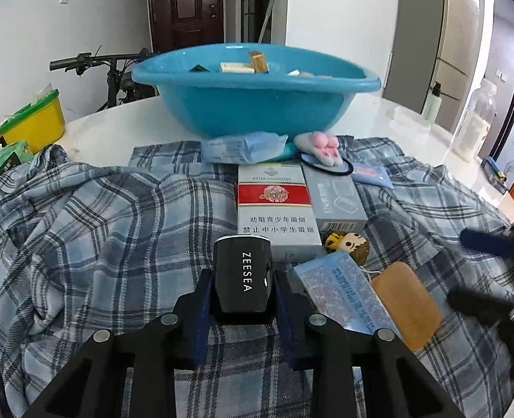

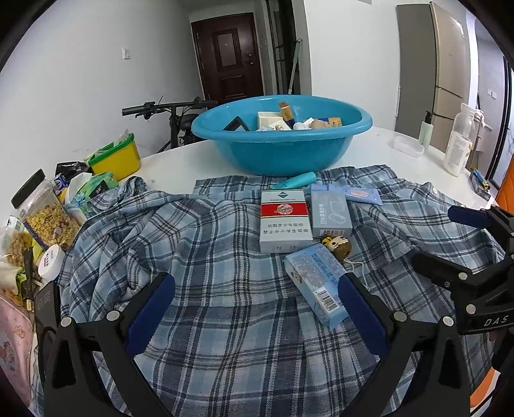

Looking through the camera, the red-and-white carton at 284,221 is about 9 inches away.
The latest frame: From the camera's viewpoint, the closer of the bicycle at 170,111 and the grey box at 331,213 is the grey box.
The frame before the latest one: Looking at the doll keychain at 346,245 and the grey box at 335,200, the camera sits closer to the doll keychain.
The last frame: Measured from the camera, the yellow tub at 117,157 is 15 inches away.
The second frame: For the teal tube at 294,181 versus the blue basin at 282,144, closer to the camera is the blue basin.
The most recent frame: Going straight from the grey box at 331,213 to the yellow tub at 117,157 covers 19 inches.
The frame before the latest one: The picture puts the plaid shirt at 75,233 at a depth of 6 inches.
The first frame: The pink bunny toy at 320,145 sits 8 inches from the camera.
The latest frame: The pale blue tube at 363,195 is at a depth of 10 inches.
